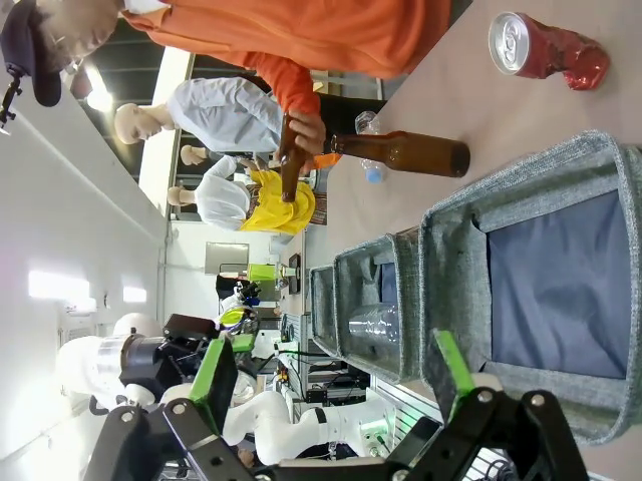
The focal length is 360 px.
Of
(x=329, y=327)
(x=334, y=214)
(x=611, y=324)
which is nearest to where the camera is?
(x=611, y=324)

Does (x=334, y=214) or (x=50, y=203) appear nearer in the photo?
(x=334, y=214)

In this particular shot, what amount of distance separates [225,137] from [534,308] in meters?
1.276

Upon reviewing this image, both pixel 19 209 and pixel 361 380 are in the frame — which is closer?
pixel 19 209

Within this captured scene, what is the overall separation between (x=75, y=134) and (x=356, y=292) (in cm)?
283.7

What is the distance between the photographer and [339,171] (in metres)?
1.118

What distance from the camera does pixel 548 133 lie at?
1.044 feet

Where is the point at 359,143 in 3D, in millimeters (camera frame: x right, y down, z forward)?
(47, -132, 446)

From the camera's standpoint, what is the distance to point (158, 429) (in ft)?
0.319

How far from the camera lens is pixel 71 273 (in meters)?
2.406

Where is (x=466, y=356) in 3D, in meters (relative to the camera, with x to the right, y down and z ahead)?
(0.184, 0.137, 0.424)

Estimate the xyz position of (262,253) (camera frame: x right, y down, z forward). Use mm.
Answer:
(-906, 75, 5468)

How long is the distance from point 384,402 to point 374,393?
0.279 ft

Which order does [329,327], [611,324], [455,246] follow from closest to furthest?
[611,324], [455,246], [329,327]

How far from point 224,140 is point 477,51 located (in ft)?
3.683

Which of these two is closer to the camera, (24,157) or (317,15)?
(317,15)

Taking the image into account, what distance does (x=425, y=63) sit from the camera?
57.2 cm

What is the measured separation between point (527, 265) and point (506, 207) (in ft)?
0.230

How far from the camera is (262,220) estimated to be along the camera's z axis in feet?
8.665

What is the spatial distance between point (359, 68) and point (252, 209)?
2.025m

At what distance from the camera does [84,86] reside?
365.3cm

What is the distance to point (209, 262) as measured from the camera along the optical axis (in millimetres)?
5328

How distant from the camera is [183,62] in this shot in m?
4.418
